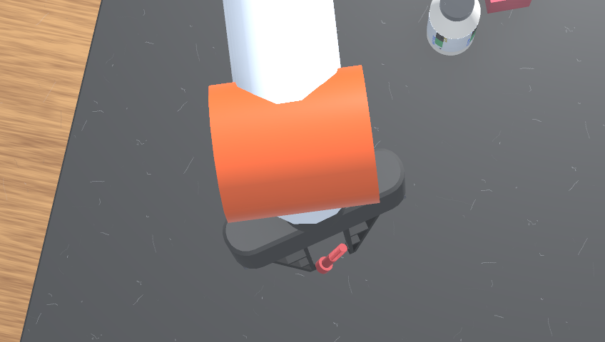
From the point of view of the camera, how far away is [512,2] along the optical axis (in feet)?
4.365

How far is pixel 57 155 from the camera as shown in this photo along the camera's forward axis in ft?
7.410

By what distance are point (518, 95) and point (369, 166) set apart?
1.829 feet

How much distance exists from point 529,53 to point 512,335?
0.874 feet

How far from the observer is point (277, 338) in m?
1.323

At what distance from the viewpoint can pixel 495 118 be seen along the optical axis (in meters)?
1.343

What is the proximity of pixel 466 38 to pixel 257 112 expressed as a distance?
520 mm

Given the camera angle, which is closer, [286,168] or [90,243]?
[286,168]

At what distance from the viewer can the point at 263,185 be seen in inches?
32.29

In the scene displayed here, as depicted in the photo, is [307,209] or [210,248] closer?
[307,209]

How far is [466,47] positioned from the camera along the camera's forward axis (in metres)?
1.344

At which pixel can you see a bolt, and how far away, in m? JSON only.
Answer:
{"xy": [328, 260], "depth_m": 1.144}

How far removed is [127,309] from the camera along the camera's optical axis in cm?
133.3

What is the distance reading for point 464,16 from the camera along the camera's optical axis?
124.3 centimetres

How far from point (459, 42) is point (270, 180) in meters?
0.525

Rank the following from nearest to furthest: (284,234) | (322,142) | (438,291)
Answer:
1. (322,142)
2. (284,234)
3. (438,291)

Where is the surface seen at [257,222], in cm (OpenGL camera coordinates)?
(-3.0, -3.5, -97.8)

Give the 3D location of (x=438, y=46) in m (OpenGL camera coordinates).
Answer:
(0.127, 0.116, -1.333)
